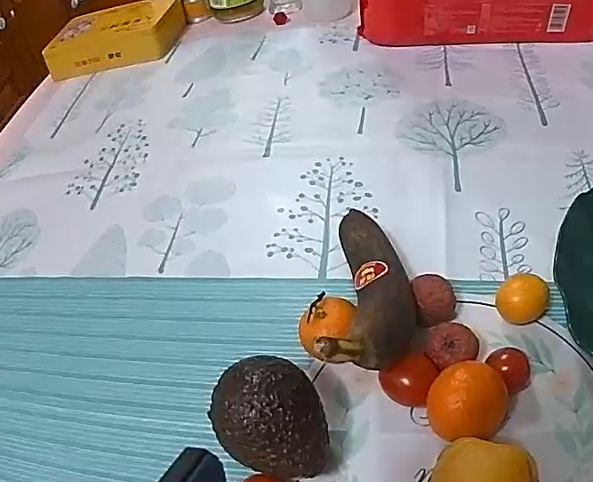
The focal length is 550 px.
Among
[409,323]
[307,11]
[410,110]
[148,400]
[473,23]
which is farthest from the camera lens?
[307,11]

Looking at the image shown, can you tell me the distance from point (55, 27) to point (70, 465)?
178.9cm

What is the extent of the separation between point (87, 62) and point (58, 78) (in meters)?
0.057

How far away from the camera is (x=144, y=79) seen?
2.053 ft

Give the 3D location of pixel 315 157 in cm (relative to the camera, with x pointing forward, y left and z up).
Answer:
(46.7, -1.4, 7.1)

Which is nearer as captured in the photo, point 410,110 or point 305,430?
point 305,430

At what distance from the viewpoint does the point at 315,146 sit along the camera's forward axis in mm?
477

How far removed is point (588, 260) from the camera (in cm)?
33.1

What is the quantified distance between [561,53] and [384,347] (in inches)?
17.47

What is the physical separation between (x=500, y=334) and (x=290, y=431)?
0.151m

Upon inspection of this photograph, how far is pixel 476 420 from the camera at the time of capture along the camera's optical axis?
25.9 centimetres

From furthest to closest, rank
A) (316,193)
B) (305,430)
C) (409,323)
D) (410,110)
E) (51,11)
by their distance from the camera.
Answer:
(51,11) > (410,110) > (316,193) > (409,323) > (305,430)

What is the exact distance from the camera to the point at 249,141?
49.8cm

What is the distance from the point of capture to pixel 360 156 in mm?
459

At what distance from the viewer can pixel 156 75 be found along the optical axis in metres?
0.626

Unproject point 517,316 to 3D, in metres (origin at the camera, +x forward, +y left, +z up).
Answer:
(0.312, -0.134, -0.045)

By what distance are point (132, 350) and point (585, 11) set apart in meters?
0.560

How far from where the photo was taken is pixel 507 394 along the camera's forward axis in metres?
0.270

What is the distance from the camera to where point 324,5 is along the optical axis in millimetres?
633

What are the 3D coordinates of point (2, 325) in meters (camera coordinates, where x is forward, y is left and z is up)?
(0.412, 0.254, -0.060)

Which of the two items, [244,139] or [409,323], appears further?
[244,139]

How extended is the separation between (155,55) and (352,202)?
38.0cm

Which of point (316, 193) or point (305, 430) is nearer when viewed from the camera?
point (305, 430)
